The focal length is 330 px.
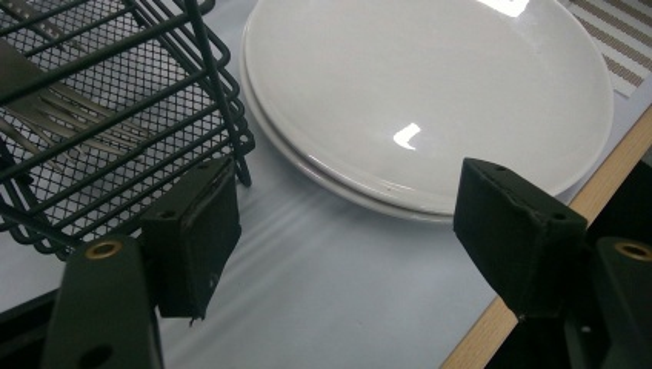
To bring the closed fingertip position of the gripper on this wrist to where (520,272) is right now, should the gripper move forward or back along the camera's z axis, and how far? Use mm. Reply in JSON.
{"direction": "back", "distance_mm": 36}

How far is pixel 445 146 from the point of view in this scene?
7.13 inches

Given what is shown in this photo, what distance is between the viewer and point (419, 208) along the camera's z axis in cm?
14.3

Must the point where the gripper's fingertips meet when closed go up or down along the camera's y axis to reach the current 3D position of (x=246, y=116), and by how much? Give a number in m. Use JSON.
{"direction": "up", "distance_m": 0.040}

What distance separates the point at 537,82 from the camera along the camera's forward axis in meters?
0.202

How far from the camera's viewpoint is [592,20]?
9.64 inches

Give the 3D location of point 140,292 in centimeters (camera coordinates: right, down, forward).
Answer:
(-3.2, 1.9, 5.8)

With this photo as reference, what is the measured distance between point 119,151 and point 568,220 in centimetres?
16.4

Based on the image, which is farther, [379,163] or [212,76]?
[379,163]

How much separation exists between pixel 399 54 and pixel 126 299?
0.652 ft

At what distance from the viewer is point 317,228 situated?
160 mm

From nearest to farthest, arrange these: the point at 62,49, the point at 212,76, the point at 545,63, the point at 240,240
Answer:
the point at 212,76 → the point at 240,240 → the point at 62,49 → the point at 545,63

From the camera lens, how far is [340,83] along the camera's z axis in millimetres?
194

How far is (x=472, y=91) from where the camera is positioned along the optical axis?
0.199 metres

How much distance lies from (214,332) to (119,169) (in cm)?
8.7

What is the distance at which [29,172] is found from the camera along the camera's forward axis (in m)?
0.139

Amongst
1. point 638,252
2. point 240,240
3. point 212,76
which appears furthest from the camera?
point 240,240

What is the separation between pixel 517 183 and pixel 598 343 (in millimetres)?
38

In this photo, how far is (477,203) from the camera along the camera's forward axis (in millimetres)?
93

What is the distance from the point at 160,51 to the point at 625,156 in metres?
0.287

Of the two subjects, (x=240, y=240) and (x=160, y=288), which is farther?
(x=240, y=240)

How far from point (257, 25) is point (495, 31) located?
0.155 metres

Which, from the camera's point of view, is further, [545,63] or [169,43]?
[545,63]

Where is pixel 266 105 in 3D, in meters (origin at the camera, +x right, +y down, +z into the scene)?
(-0.029, -0.038, 0.161)

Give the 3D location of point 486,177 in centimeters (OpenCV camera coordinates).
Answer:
(4.3, -0.2, 8.9)

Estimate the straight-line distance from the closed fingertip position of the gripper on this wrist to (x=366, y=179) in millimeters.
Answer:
35

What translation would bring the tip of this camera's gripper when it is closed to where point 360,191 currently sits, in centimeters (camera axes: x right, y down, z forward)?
(0.5, 0.1, 3.4)
